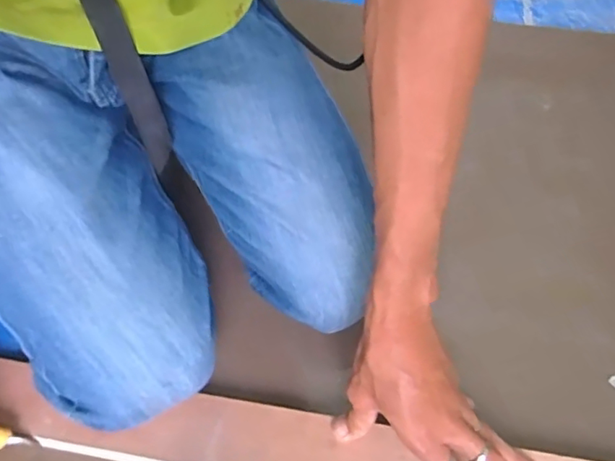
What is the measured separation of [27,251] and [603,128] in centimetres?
68.7

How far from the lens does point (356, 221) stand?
450mm

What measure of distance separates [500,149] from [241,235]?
0.381 meters

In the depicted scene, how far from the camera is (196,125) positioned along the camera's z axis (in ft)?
1.466

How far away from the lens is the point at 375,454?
1.412ft

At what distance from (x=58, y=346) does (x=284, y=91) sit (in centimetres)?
25.0

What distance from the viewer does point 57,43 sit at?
0.371 meters

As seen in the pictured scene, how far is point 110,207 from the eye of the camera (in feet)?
1.317

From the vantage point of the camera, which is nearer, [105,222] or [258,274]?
[105,222]

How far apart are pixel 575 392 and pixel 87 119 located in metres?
0.480

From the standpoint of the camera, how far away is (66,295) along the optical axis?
0.386m

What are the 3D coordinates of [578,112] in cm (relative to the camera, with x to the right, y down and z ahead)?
(39.1, -17.1, 71.2)

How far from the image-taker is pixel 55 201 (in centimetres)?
37.2

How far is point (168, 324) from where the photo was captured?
1.310 feet

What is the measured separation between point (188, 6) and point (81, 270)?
0.202m

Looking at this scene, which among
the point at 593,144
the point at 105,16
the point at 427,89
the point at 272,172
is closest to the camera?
the point at 427,89

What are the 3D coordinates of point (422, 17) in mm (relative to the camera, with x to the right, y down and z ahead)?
(62, -115, 267)

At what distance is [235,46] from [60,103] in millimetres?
136

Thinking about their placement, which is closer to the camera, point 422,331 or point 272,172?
point 422,331

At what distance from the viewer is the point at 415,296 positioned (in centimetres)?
36.3

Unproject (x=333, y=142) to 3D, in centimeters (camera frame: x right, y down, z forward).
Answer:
(2.4, -7.8, 44.9)

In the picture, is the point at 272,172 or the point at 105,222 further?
the point at 272,172

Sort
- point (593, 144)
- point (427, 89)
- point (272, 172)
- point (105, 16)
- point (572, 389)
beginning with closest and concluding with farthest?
point (427, 89) → point (105, 16) → point (272, 172) → point (572, 389) → point (593, 144)
